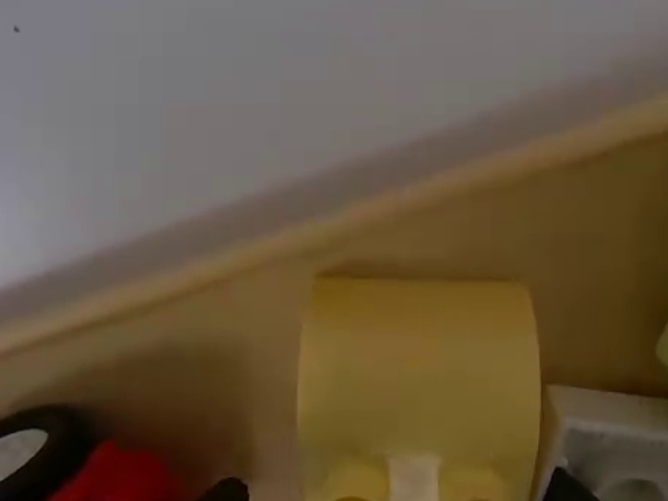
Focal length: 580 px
<question>Relative to the spot at pixel (x=469, y=369), how far back does the spot at pixel (x=16, y=392) sit? Tell me briefly.</question>
<answer>It's 1.2 inches farther away.</answer>
<question>Could you estimate how far the spot at pixel (x=624, y=439) is from the camera? Tell me briefly.</question>
<answer>About 3.2 inches from the camera.</answer>
<question>Tell me how far into the scene the yellow curved brick near (x=418, y=366) sits, measured from the camera. Tell me briefly.</question>
<answer>I'd estimate 3.0 inches.</answer>
